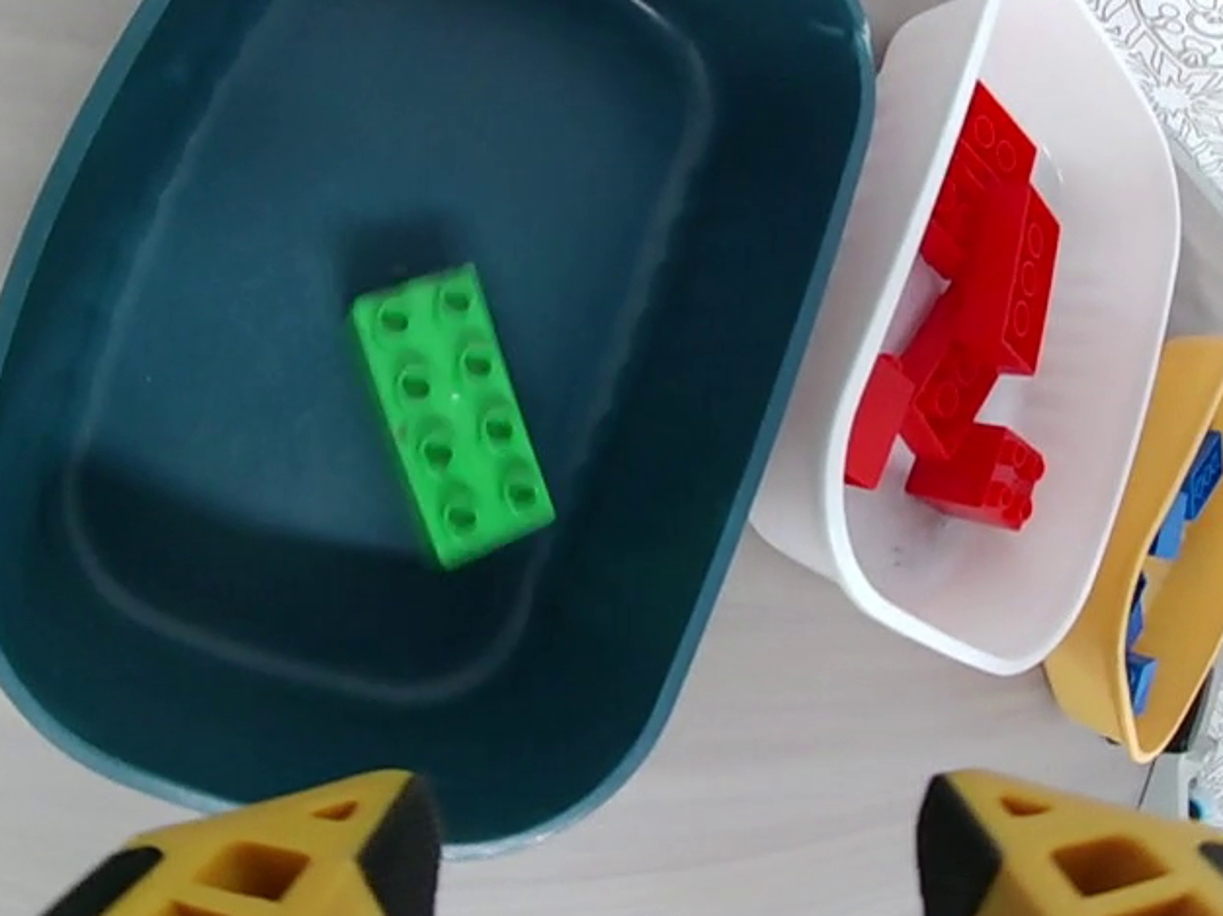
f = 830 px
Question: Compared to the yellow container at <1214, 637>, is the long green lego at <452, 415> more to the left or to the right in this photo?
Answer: left

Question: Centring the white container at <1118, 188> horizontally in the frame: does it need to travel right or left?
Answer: left

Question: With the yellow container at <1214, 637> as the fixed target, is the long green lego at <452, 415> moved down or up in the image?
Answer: down

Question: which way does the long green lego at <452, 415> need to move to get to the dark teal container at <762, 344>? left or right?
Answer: right

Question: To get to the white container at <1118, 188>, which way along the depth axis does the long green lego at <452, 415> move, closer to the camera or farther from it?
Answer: farther

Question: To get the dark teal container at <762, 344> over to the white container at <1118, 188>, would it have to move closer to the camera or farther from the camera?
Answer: farther

